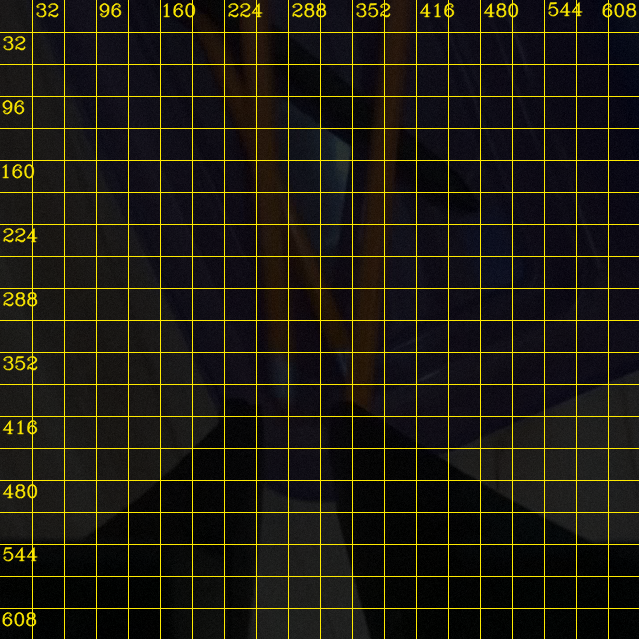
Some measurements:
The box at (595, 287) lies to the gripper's right.
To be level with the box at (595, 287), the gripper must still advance 8.5 centimetres.
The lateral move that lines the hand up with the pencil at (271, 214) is 0.2 centimetres left.
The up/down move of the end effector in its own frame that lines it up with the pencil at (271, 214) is 2.4 centimetres up.
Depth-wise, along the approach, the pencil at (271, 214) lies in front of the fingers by 8.6 centimetres.
